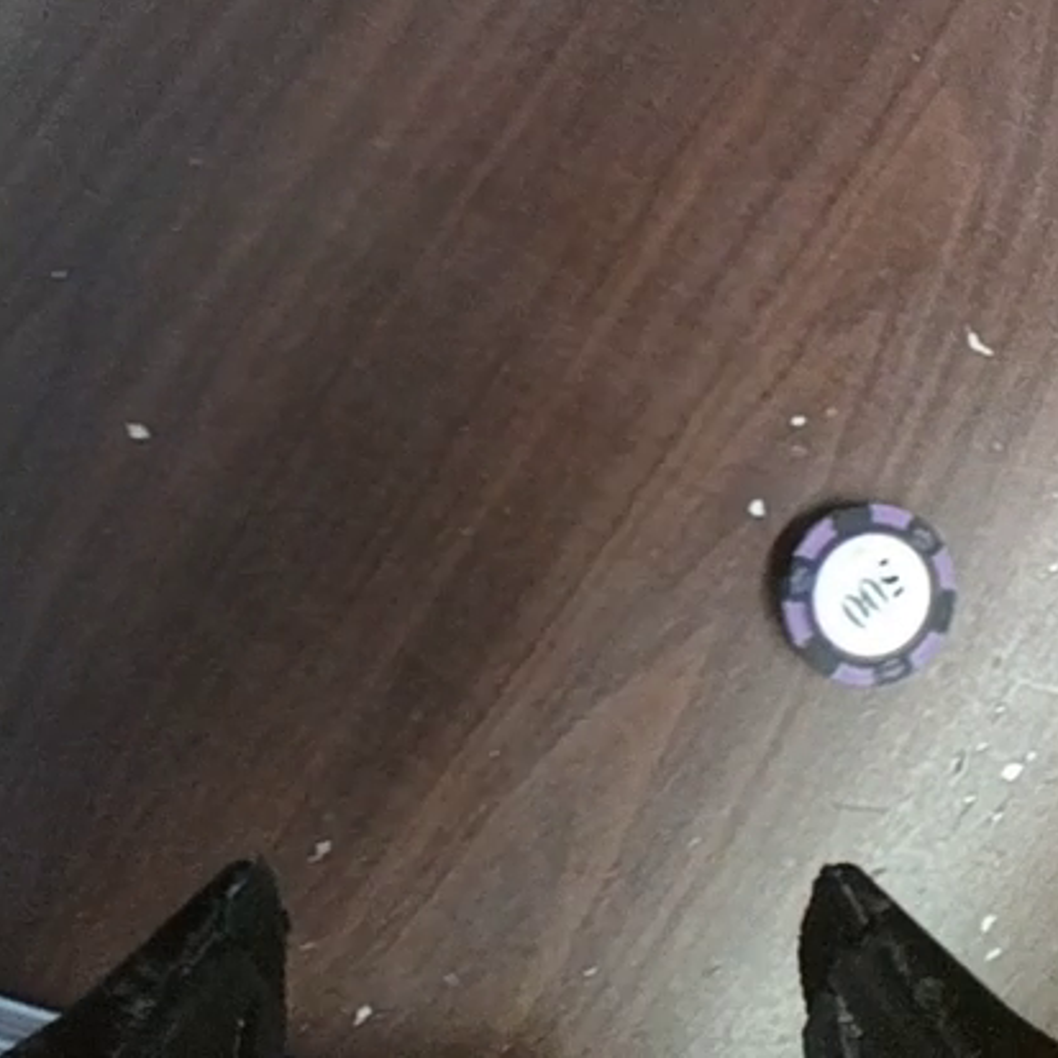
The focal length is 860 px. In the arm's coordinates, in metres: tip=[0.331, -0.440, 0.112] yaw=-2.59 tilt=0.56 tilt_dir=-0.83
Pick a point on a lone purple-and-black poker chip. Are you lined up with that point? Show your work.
Lone purple-and-black poker chip: at (864, 593)
Spot straight below the gripper: (590, 757)
Error right in the picture: about 0.060 m
Error up in the picture: about 0.037 m
Picture right, in the arm's axes = (cos(yaw), sin(yaw)) = (cos(-2.59), sin(-2.59)) = (-0.852, -0.524)
Picture up, in the arm's axes = (-sin(yaw), cos(yaw)) = (0.524, -0.852)
Move = error right * picture right + error up * picture up = 0.060 * (-0.852, -0.524) + 0.037 * (0.524, -0.852) = (-0.032, -0.063) m
Goal = tip + move = (0.331, -0.440) + (-0.032, -0.063) = (0.299, -0.503) m
Length of the move = sqrt((-0.032)^2 + (-0.063)^2) = 0.071 m
Lined up (within 0.02 m)? 0.071 >= 0.02, so no
